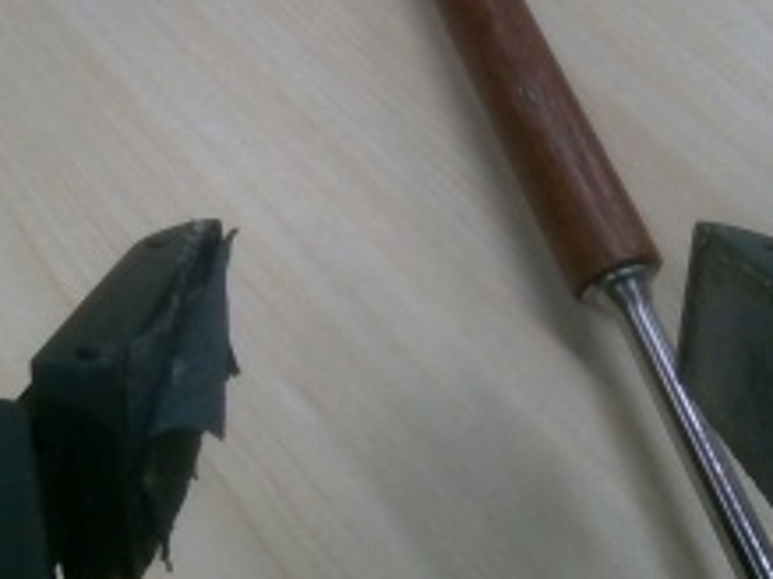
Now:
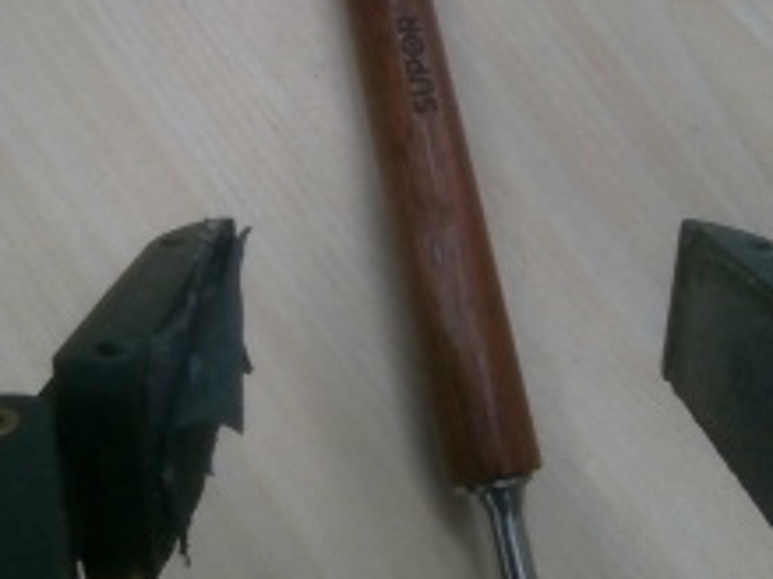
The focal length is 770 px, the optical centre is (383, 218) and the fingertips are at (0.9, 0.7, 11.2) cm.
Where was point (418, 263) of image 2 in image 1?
[515, 109]
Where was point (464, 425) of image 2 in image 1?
[578, 233]
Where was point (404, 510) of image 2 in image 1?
[526, 345]
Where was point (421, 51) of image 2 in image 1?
out of view
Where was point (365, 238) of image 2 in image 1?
[456, 124]
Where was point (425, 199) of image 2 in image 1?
[512, 58]
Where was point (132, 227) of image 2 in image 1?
[244, 135]
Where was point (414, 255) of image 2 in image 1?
[510, 105]
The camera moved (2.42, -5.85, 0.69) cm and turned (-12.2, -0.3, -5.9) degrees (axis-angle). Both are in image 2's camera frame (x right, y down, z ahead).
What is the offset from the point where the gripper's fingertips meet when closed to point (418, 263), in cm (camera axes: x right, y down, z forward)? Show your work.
Same point in image 1: (515, 109)
Lens distortion: small
Without the rotation = (515, 109) rotated by (12.2, 0.3, 5.9) degrees = (546, -50)
Shift in y = -50 - 263 = -313 px
Pixels from centre = -50 - 218 = -268 px
Depth = (focal length × move down - pixels from centre × move ahead) / shift = (770 × (-5.85) - (-268) × 0.69) / (-313) = (-4504.5 - (-184.92)) / (-313) = -4319.58 / (-313) = 13.8 cm
Right of the camera = (x - centre x) × depth / focal length = (418 - 383) × 13.8 / 770 = 0.6 cm
Down from the camera = (y - centre y) × depth / focal length = (263 - 218) × 13.8 / 770 = 0.8 cm
Offset = (right, down, depth) - fingertips = (0.6, 0.8, 13.8) - (0.9, 0.7, 11.2) = (-0.3, 0.1, 2.6) cm
Would the fingertips close on that exact spot? no
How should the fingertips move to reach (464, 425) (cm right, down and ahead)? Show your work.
Same point in image 1: (578, 233)
Lens distortion: small
Without the rotation = (578, 233) rotated by (12.2, 0.3, 5.9) degrees = (591, 88)
Shift in y = 88 - 425 = -337 px
Pixels from centre = 88 - 218 = -130 px
Depth = (focal length × move down - pixels from centre × move ahead) / shift = (770 × (-5.85) - (-130) × 0.69) / (-337) = (-4504.5 - (-89.7)) / (-337) = -4414.8 / (-337) = 13.1 cm
Right of the camera = (x - centre x) × depth / focal length = (464 - 383) × 13.1 / 770 = 1.4 cm
Down from the camera = (y - centre y) × depth / focal length = (425 - 218) × 13.1 / 770 = 3.5 cm
Offset = (right, down, depth) - fingertips = (1.4, 3.5, 13.1) - (0.9, 0.7, 11.2) = (0.5, 2.8, 1.9) cm
Would the fingertips close on that exact spot? no
